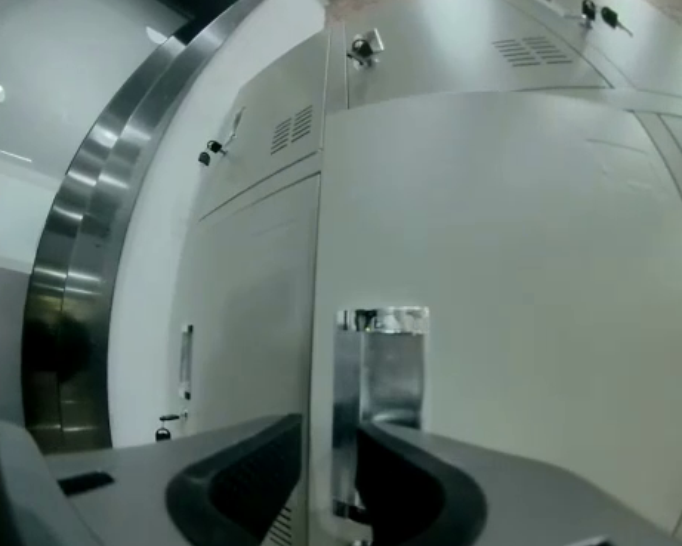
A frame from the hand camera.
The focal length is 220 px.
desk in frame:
no
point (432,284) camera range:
136 millimetres
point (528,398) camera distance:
90 millimetres
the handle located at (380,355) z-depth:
139 millimetres
